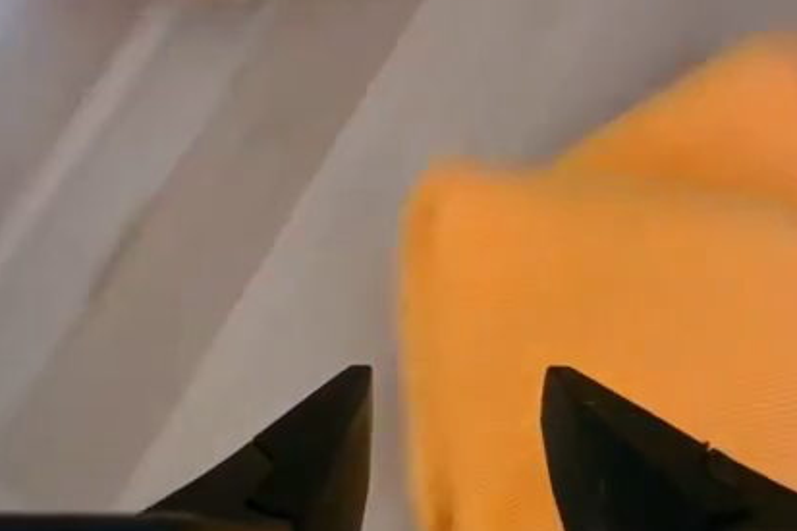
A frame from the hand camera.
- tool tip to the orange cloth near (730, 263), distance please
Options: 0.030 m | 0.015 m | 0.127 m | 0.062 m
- 0.127 m
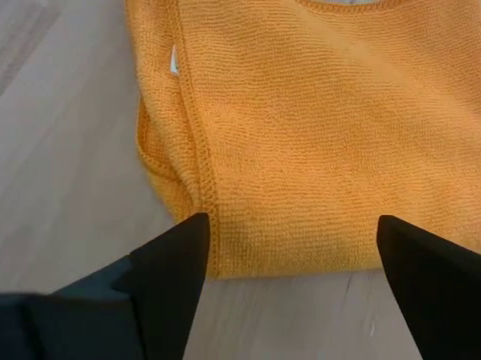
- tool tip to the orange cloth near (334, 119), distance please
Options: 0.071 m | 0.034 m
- 0.071 m
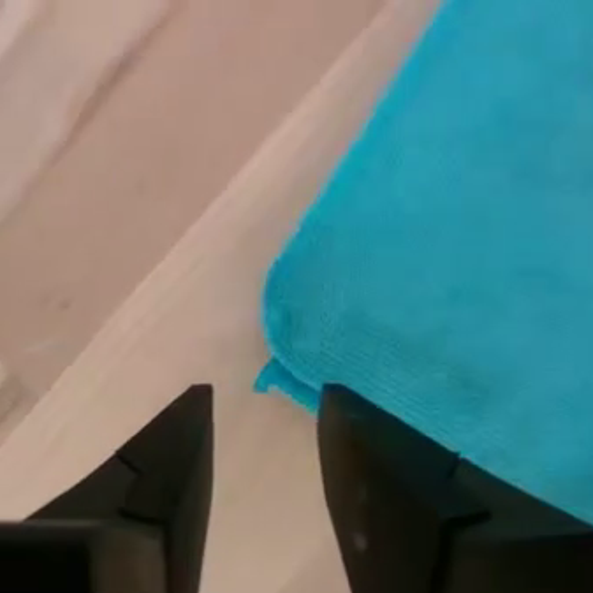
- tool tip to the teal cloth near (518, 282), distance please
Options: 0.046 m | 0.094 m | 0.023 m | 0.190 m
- 0.094 m
